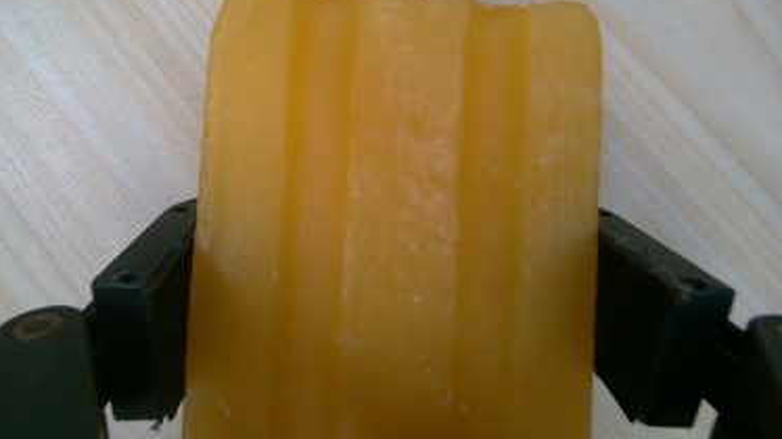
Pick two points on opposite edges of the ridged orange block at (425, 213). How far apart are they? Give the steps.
Physical size ≈ 6.3 cm
Opposite edges: (197, 206), (597, 219)
Apparent size = √((597 - 197)² + (219 - 206)²) = 400 px
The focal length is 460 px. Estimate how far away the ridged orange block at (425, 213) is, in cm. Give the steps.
Depth = focal length · physical size / apparent size = 460 · 6.3 / 400 = 7.2 cm
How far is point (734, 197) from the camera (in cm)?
11.5
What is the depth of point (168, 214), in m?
0.099
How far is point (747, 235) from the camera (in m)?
0.115
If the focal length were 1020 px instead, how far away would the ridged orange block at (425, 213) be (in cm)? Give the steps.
Depth = focal length · physical size / apparent size = 1020 · 6.3 / 400 = 16.1 cm
